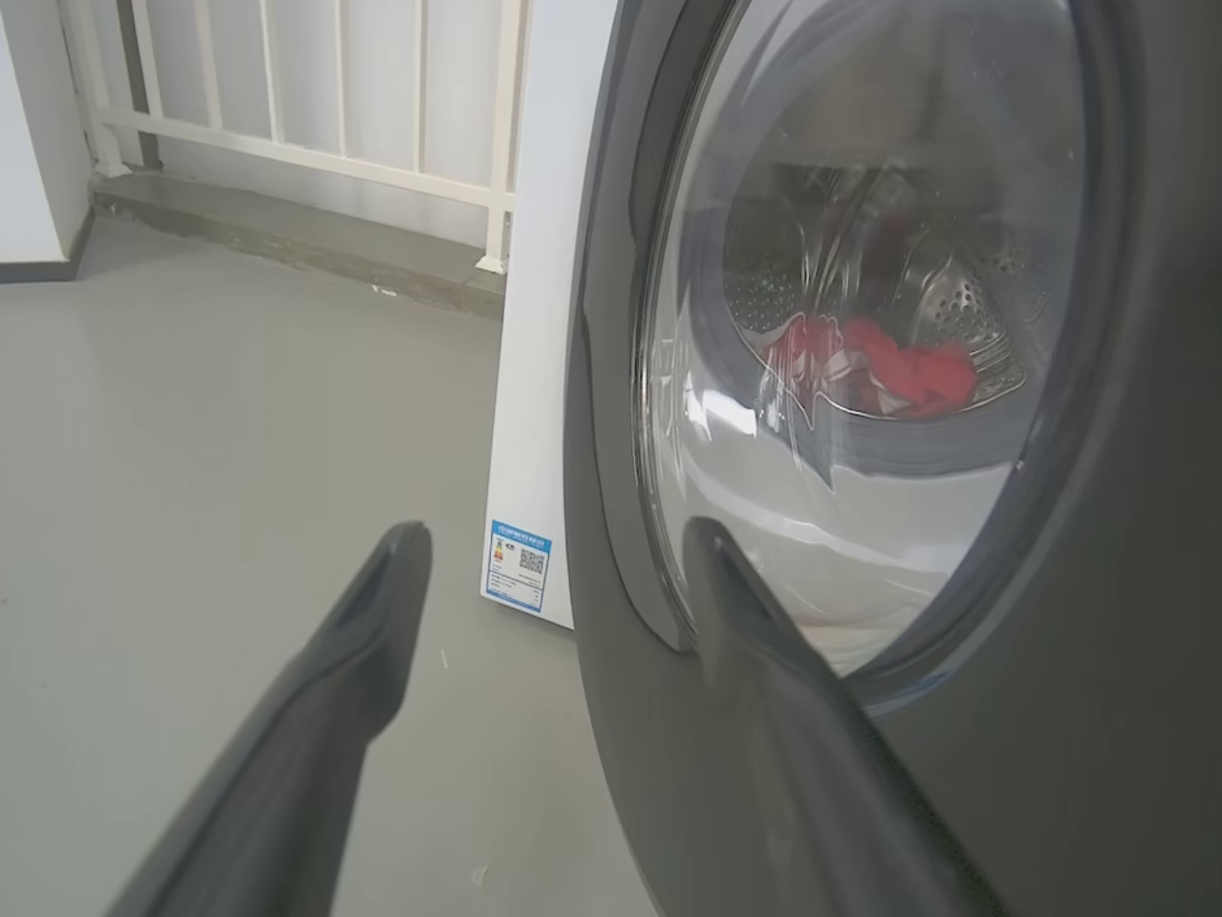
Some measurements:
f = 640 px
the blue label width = 74mm
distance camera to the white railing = 1265mm
